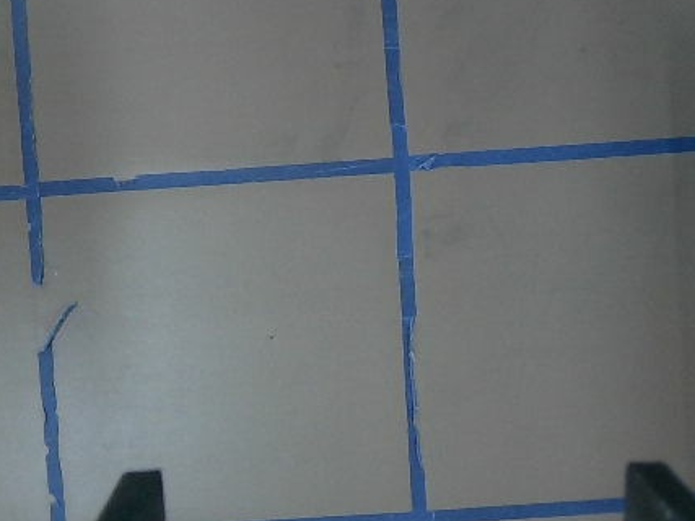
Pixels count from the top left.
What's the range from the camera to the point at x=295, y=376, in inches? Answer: Approximately 20.3 in.
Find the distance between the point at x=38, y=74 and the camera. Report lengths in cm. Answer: That's 48.8 cm.
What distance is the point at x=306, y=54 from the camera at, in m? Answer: It's 0.488 m away.
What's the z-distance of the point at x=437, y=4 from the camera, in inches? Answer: Its depth is about 19.0 in.
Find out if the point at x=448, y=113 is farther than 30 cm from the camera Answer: Yes.
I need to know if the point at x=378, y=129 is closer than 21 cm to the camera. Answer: No.
